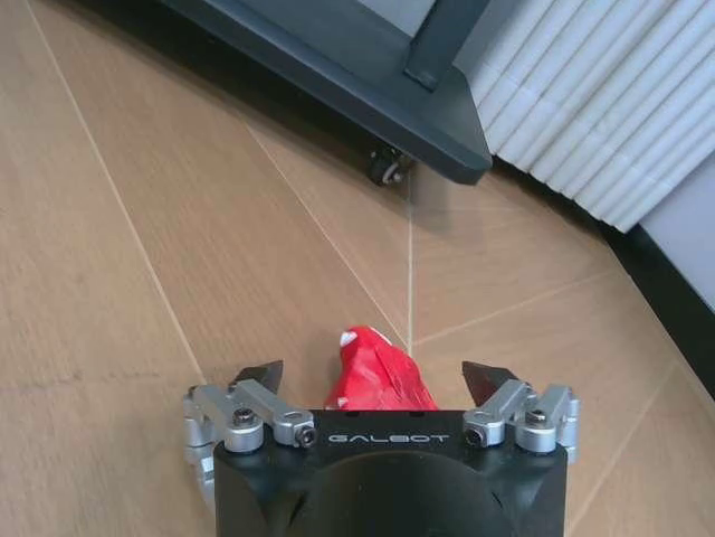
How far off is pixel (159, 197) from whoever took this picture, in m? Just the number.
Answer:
0.274
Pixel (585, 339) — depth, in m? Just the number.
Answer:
0.450
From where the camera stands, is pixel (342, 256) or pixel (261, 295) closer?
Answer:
pixel (261, 295)
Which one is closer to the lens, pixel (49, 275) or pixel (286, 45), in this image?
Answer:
pixel (49, 275)
